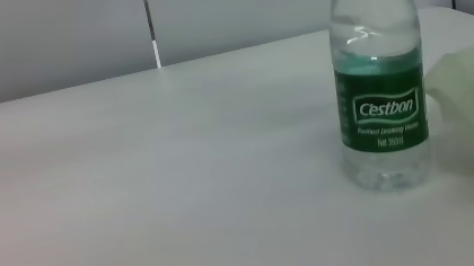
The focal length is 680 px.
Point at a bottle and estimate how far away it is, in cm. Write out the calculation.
Position in the image: (374, 25)
Edges: (331, 57), (420, 49)
Apparent span = √((420 - 331)² + (57 - 49)²) = 89 px
True span ≈ 5.7 cm
Distance from the camera = focal length · true span / apparent span = 680 · 5.7 / 89 = 43.6 cm
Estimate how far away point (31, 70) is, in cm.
80.4
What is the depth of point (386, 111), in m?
0.430
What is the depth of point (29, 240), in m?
0.463
